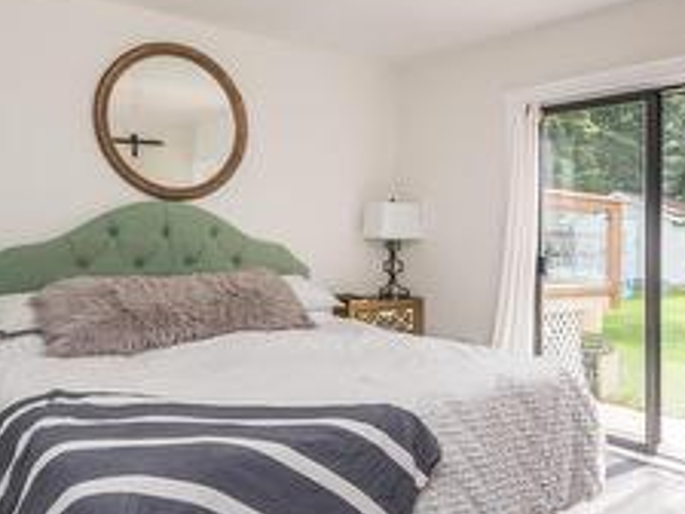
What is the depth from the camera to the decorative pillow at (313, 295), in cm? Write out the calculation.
Edges: (291, 274), (330, 312)
Real size across the view ≈ 31.0 cm
Apparent size = √((330 − 291)² + (312 − 274)²) = 54 px
Focal length ≈ 630 px
Depth = focal length × real size / apparent size = 630 × 31.0 / 54 = 361.7 cm
